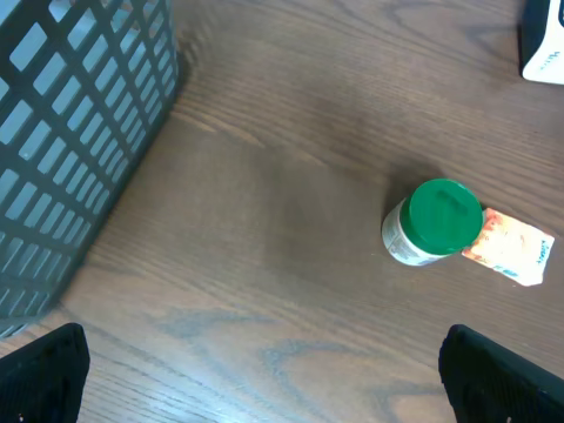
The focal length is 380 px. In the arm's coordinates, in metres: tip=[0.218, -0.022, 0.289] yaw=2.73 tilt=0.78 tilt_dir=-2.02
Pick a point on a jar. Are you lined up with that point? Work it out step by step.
Jar: at (431, 227)
Where the gripper would land if lowered vertically: (250, 341)
Error right in the picture: about 0.156 m
Error up in the picture: about 0.095 m
Picture right, in the arm's axes = (cos(yaw), sin(yaw)) = (cos(2.73), sin(2.73)) = (-0.916, 0.400)
Picture up, in the arm's axes = (-sin(yaw), cos(yaw)) = (-0.400, -0.916)
Move = error right * picture right + error up * picture up = 0.156 * (-0.916, 0.400) + 0.095 * (-0.400, -0.916) = (-0.181, -0.025) m
New position = tip + move = (0.218, -0.022) + (-0.181, -0.025) = (0.037, -0.047) m
Length of the move = sqrt((-0.181)^2 + (-0.025)^2) = 0.183 m
Lined up (within 0.02 m)? 0.183 >= 0.02, so no
